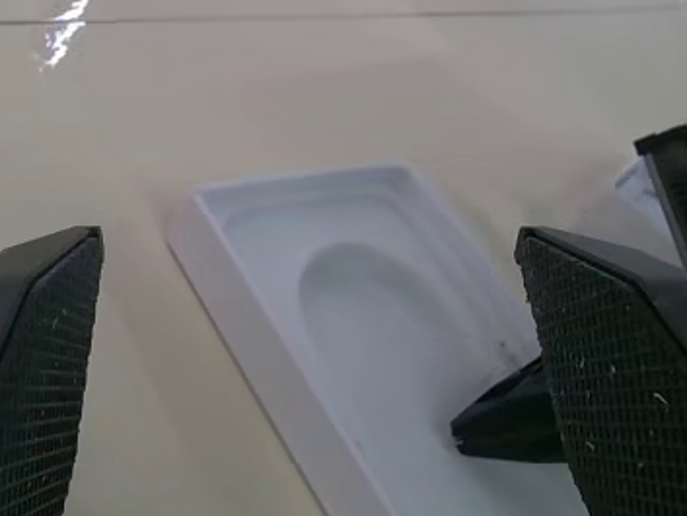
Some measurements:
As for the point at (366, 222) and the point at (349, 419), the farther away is the point at (366, 222).
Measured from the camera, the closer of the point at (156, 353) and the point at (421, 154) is the point at (156, 353).
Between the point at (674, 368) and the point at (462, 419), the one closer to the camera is the point at (674, 368).
